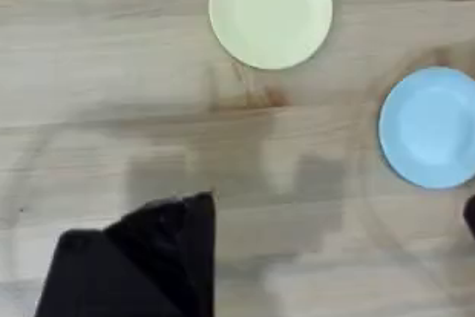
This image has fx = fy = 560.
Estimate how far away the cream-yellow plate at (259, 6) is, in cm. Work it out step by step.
Actual size ≈ 11.3 cm
Edges: (209, 6), (331, 6)
Size in pixels = 331 - 209 = 122 px
Depth = focal length × actual size / size in pixels = 560 × 11.3 / 122 = 51.9 cm
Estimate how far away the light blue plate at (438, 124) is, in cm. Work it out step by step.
Actual size ≈ 11.3 cm
Edges: (437, 68), (437, 187)
Size in pixels = 187 - 68 = 119 px
Depth = focal length × actual size / size in pixels = 560 × 11.3 / 119 = 53.2 cm
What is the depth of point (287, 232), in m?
0.525
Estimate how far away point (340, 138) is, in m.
0.528
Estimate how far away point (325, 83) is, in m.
0.525
